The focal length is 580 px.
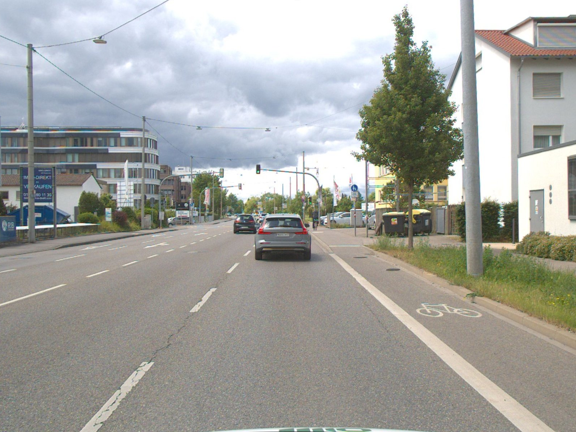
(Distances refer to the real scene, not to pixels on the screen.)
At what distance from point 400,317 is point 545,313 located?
2.00 meters

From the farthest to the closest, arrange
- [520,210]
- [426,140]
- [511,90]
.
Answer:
[511,90]
[520,210]
[426,140]

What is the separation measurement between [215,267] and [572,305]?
10.1 m

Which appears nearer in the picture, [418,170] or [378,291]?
[378,291]

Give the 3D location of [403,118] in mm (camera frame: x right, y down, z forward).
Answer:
(4054, -3270, 20422)

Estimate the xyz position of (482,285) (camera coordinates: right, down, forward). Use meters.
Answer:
(3.56, 1.21, 10.58)

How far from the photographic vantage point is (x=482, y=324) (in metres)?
8.02

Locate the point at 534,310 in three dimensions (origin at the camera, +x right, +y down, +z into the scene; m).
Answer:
(3.49, 1.28, 8.19)

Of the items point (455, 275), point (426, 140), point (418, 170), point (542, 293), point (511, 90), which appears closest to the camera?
point (542, 293)

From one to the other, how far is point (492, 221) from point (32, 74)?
2478cm

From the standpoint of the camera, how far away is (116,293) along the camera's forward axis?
35.0ft

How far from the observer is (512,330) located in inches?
302

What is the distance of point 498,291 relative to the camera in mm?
9905

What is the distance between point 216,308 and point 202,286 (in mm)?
2827

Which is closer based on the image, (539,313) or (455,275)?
(539,313)

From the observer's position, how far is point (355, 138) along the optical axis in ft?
72.6

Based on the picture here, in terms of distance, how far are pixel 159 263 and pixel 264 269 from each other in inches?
142

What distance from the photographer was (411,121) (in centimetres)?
2104

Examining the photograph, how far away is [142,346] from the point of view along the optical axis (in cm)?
650

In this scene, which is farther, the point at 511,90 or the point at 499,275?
the point at 511,90

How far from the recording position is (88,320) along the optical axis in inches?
316

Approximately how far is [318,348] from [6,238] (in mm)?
26980

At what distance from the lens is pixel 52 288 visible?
457 inches
